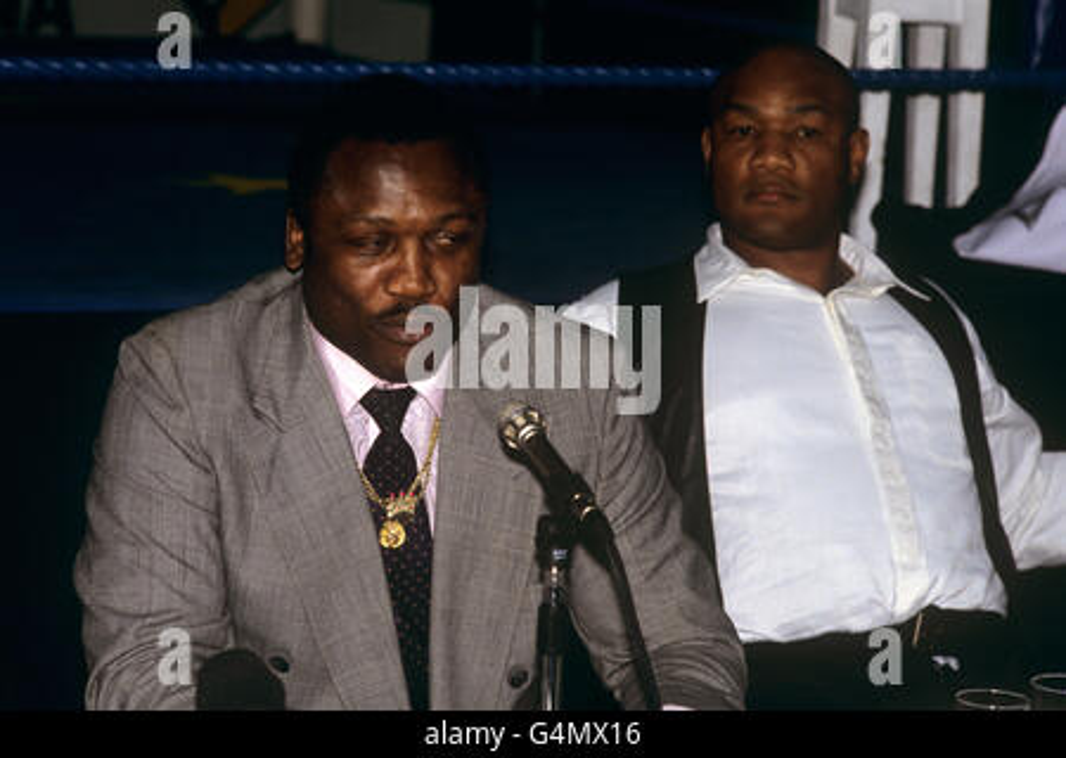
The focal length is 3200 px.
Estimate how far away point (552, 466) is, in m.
2.342
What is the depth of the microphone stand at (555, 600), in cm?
238.3
